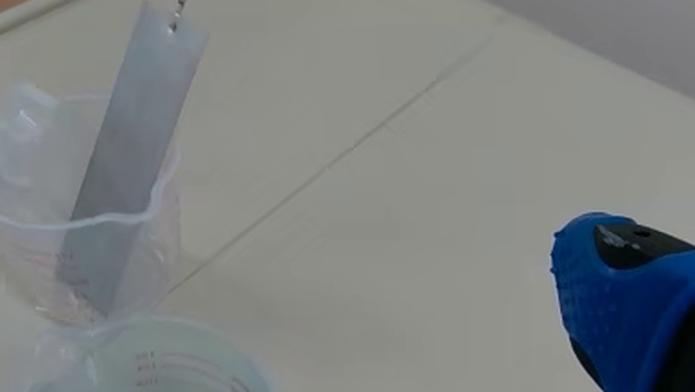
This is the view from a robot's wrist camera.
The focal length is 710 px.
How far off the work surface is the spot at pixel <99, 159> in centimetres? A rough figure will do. ~6 cm
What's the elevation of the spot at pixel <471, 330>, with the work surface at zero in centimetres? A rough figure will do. ~0 cm
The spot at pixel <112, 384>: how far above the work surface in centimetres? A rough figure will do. ~5 cm
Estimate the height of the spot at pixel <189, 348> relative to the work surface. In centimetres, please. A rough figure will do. ~7 cm
